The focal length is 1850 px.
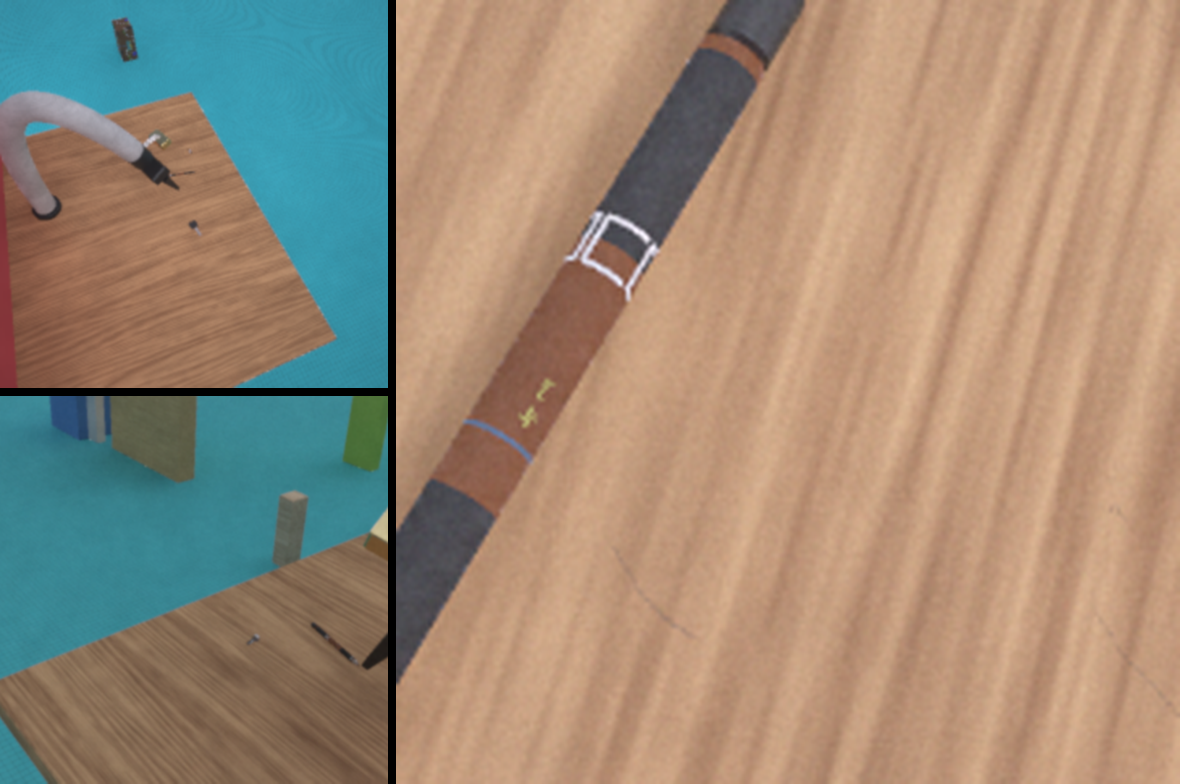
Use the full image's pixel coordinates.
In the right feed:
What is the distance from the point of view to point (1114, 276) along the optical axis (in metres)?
0.200

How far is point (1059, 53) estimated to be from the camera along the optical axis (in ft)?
0.672

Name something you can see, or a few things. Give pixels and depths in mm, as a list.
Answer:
- pen [524, 395]: 173 mm

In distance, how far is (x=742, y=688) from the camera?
180 mm

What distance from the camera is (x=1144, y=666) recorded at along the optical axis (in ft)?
0.626

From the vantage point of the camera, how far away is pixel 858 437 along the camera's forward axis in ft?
0.620

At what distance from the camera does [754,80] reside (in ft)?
0.619

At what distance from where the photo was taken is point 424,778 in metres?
0.171
